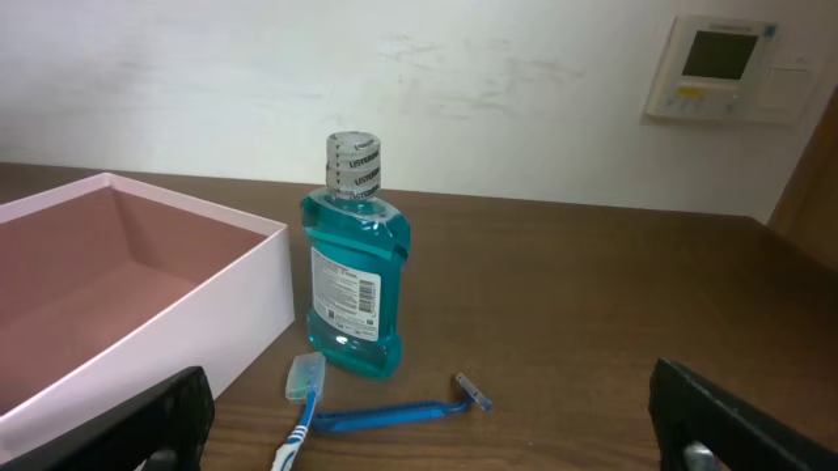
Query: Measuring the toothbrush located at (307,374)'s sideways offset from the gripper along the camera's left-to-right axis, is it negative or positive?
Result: negative
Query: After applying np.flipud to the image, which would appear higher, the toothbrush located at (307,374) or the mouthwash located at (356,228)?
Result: the toothbrush
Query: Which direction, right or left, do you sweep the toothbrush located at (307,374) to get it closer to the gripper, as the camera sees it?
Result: right
